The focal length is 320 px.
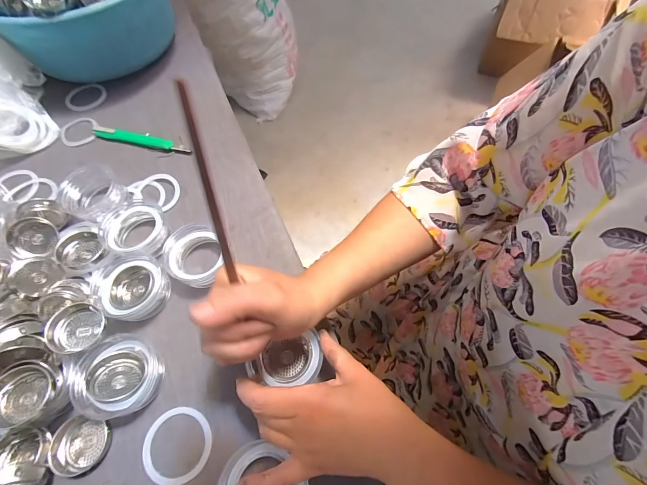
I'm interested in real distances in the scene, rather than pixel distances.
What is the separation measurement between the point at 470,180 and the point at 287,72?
137.4cm

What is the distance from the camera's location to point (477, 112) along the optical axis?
1533 millimetres

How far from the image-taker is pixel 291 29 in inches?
53.59

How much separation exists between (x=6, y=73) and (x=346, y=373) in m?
0.591

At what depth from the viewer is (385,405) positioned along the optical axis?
9.13 inches

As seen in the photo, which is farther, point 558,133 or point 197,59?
point 197,59

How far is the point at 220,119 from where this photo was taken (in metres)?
0.484

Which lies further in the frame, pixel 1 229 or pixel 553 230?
pixel 1 229

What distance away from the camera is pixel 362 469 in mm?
222

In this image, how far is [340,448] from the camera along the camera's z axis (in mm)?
221

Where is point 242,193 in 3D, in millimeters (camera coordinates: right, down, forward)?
(-104, -63, 407)

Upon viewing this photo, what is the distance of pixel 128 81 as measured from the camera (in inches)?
19.74

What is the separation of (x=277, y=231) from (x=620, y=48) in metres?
0.314

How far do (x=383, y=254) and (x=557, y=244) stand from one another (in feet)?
0.391

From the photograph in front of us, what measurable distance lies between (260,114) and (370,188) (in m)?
0.616

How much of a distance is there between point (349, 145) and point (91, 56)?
3.364 feet

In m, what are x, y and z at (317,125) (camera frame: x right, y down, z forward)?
(-0.028, -0.521, 1.415)

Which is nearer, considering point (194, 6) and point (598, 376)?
point (598, 376)

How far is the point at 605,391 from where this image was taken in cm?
19.5

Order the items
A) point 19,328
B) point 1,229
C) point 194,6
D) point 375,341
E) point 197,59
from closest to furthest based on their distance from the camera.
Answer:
point 19,328 < point 1,229 < point 375,341 < point 197,59 < point 194,6

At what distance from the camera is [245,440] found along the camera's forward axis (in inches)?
10.91

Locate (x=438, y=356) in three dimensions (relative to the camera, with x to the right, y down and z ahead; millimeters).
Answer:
(143, 141, 393)

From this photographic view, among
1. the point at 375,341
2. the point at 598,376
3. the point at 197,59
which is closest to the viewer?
the point at 598,376
